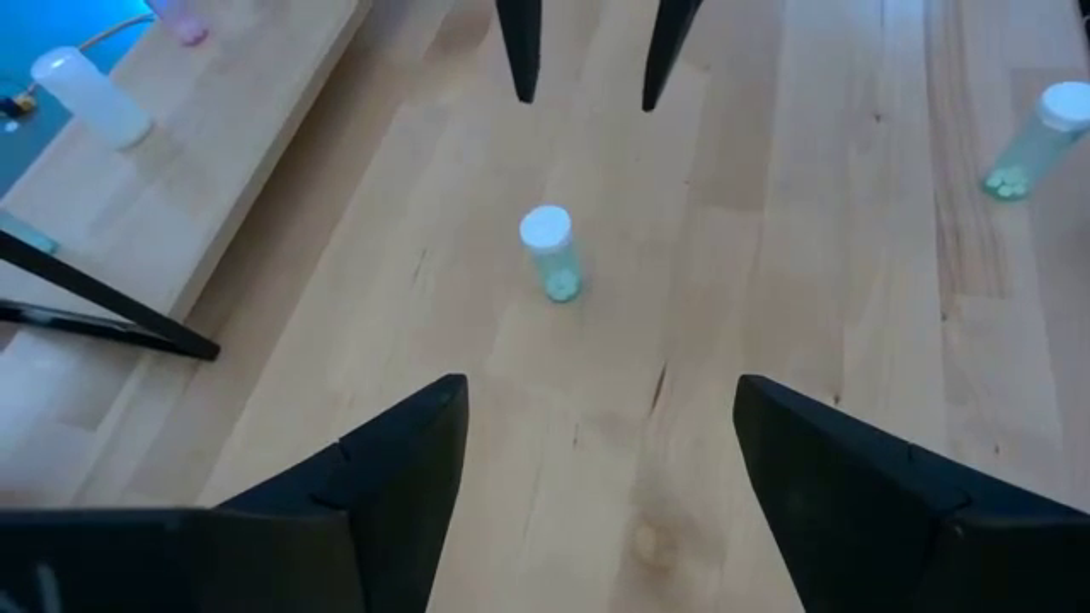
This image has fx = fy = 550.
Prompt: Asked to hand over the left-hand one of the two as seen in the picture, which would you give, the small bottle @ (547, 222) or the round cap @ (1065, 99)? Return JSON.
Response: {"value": "the small bottle"}

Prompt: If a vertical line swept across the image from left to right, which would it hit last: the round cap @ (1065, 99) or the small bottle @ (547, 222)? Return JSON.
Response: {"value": "the round cap"}

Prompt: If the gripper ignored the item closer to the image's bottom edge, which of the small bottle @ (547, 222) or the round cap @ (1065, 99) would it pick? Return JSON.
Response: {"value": "the round cap"}

